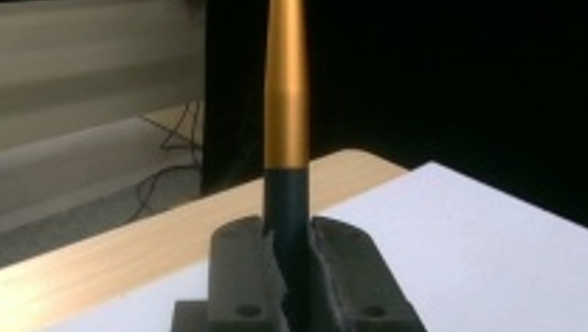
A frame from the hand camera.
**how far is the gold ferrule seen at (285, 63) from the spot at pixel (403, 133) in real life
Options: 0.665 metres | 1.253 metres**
1.253 metres

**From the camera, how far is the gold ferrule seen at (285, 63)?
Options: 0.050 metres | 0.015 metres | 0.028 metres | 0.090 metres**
0.090 metres

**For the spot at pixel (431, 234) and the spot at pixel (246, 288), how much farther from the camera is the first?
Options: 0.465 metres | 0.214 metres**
0.465 metres

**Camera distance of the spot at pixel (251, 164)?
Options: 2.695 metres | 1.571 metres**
1.571 metres

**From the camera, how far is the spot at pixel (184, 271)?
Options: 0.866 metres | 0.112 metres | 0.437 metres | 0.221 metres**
0.437 metres

